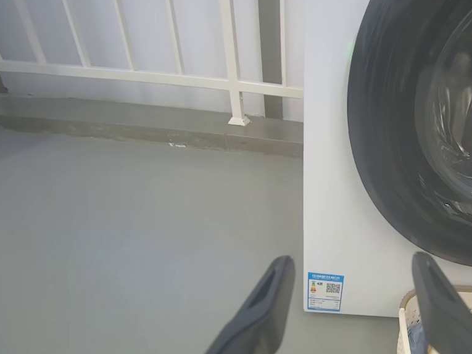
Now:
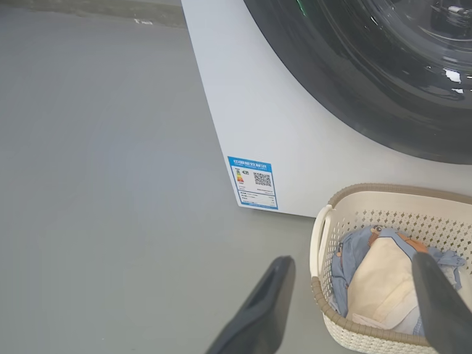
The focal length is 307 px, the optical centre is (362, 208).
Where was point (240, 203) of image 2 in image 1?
[306, 308]
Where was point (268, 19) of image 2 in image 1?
[378, 181]
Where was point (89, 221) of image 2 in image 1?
[165, 337]
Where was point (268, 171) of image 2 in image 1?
[340, 281]
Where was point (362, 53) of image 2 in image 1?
[437, 198]
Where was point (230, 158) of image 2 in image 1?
[310, 273]
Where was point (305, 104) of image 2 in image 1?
[384, 229]
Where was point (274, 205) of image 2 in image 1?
[337, 308]
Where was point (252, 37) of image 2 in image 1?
[354, 188]
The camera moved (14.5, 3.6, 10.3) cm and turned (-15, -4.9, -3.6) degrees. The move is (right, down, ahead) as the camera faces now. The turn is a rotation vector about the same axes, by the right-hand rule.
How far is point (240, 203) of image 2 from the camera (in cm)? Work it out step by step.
In image 1: (306, 308)
Lens distortion: small
Corrected for the turn = (306, 308) rotated by (15, 4.9, 3.6) degrees = (332, 221)
Shift in x = 332 - 240 = 92 px
Pixels from centre = 332 - 362 = -30 px
Depth = (focal length × move right - pixels from centre × move ahead) / shift = (307 × 14.5 - (-30) × 10.3) / 92 = (4451.5 - (-309)) / 92 = 4760.5 / 92 = 51.7 cm
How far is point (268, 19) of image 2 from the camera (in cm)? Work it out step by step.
In image 1: (378, 181)
Lens distortion: small
Corrected for the turn = (378, 181) rotated by (15, 4.9, 3.6) degrees = (411, 98)
Shift in x = 411 - 268 = 143 px
Pixels from centre = 411 - 362 = 49 px
Depth = (focal length × move right - pixels from centre × move ahead) / shift = (307 × 14.5 - 49 × 10.3) / 143 = (4451.5 - 504.7) / 143 = 3946.8 / 143 = 27.6 cm
